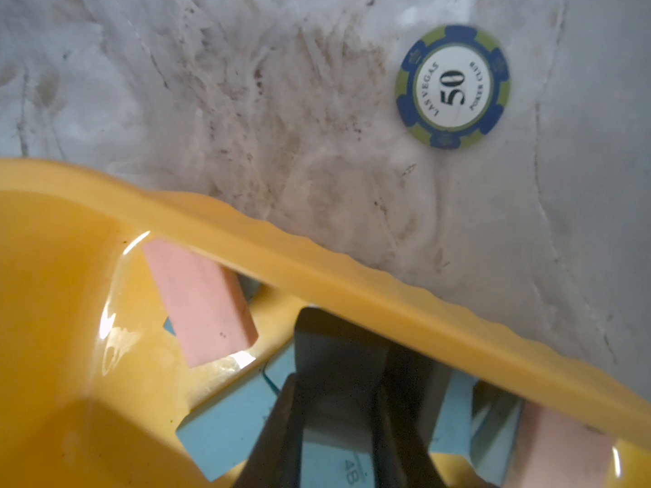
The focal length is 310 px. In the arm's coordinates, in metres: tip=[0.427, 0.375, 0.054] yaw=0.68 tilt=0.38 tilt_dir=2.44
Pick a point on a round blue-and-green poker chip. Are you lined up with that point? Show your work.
Round blue-and-green poker chip: at (452, 80)
Where the gripper would land: (340, 388)
Gap right in the image ≈ 0.037 m
Gap up in the image ≈ 0.094 m
Image right, in the arm's axes = (cos(yaw), sin(yaw)) = (cos(0.68), sin(0.68)) = (0.778, 0.629)
Image up, in the arm's axes = (-sin(yaw), cos(yaw)) = (-0.629, 0.778)
Move = gap right × image right + gap up × image up = 0.037 × (0.778, 0.629) + 0.094 × (-0.629, 0.778) = (-0.030, 0.096) m
Target = tip + move = (0.427, 0.375) + (-0.030, 0.096) = (0.397, 0.471) m
Length of the move = √((-0.030)² + 0.096²) = 0.101 m
Lined up (within 0.02 m)? 0.101 ≥ 0.02, so no
